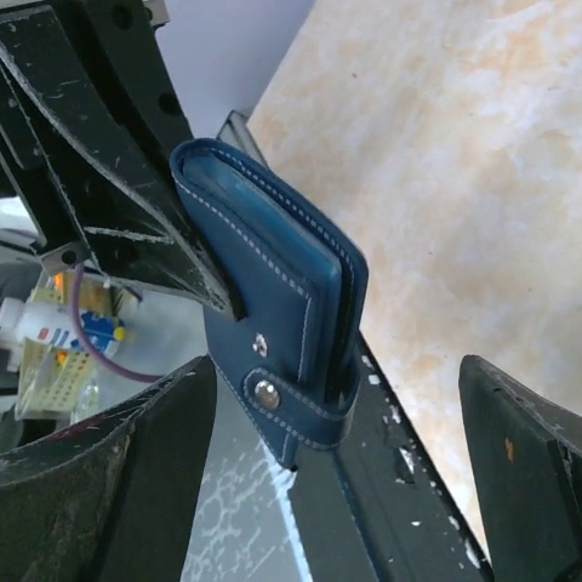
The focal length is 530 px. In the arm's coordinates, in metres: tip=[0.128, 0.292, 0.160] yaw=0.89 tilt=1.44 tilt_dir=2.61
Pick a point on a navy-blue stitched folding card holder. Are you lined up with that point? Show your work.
Navy-blue stitched folding card holder: pixel (281, 352)
Going straight down, the gripper lands at: (337, 366)
Gap right in the image: about -0.018 m
Gap up in the image: about 0.008 m
Image right, in the arm's axes = (cos(yaw), sin(yaw)) = (cos(0.89), sin(0.89)) = (0.629, 0.777)
Image up, in the arm's axes = (-sin(yaw), cos(yaw)) = (-0.777, 0.629)
Move = gap right * image right + gap up * image up = -0.018 * (0.629, 0.777) + 0.008 * (-0.777, 0.629) = (-0.018, -0.009) m
New position = tip + move = (0.128, 0.292) + (-0.018, -0.009) = (0.110, 0.283) m
Distance to move = sqrt((-0.018)^2 + (-0.009)^2) = 0.02012 m
Lined up (within 0.02 m)? 0.02012 >= 0.02, so no
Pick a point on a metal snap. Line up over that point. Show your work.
Metal snap: pixel (267, 394)
Going straight down, the gripper lands at: (337, 366)
Gap right in the image: about -0.030 m
Gap up in the image: about -0.001 m
Image right, in the arm's axes = (cos(yaw), sin(yaw)) = (cos(0.89), sin(0.89)) = (0.629, 0.777)
Image up, in the arm's axes = (-sin(yaw), cos(yaw)) = (-0.777, 0.629)
Move = gap right * image right + gap up * image up = -0.030 * (0.629, 0.777) + (-0.001) * (-0.777, 0.629) = (-0.018, -0.024) m
New position = tip + move = (0.128, 0.292) + (-0.018, -0.024) = (0.110, 0.268) m
Distance to move = sqrt((-0.018)^2 + (-0.024)^2) = 0.030 m
Lined up before the move (within 0.02 m)? 0.030 >= 0.02, so no
